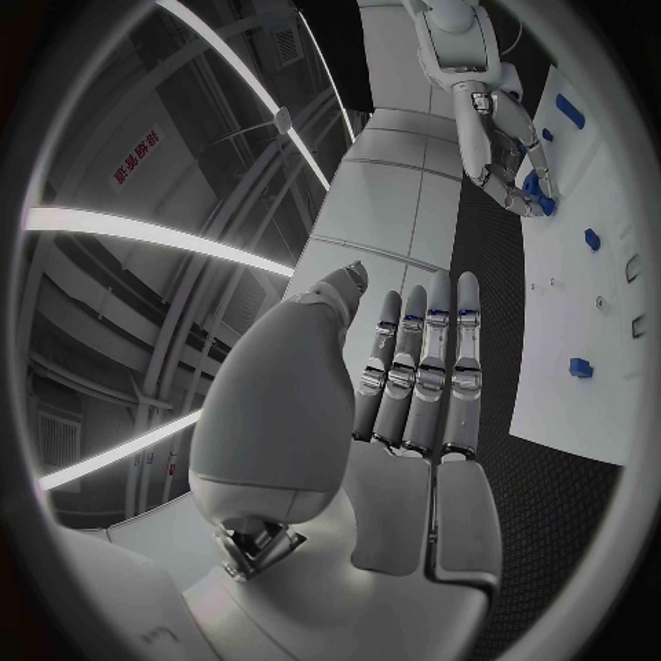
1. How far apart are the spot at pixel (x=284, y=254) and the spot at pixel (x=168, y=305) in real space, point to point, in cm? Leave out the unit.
203.0
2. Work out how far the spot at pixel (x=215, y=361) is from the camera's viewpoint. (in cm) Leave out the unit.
213.8
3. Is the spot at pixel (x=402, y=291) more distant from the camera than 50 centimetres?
Yes.
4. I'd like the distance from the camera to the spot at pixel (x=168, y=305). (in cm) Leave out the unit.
145.6
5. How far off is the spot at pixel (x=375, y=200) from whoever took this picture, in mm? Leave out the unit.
1353
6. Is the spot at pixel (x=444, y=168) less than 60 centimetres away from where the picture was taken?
No.
